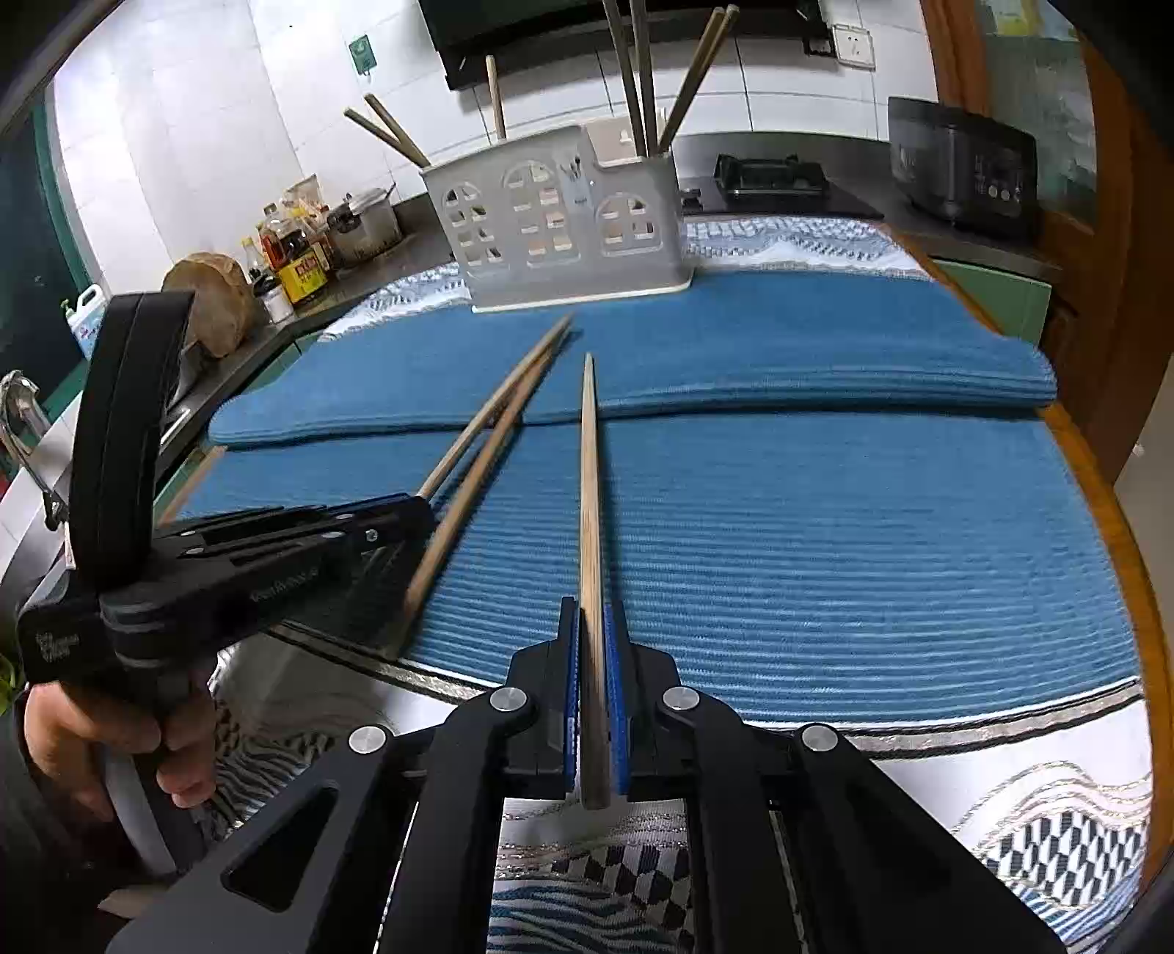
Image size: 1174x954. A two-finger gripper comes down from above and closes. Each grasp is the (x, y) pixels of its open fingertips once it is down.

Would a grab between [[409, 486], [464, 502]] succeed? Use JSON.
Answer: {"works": false, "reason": "off_balance"}

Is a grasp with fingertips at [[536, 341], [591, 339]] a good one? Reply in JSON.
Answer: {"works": false, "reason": "off_balance"}

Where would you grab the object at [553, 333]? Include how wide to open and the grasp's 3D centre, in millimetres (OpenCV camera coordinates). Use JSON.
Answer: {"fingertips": [[471, 412], [528, 417]], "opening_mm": 40, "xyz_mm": [-47, -46, 240]}

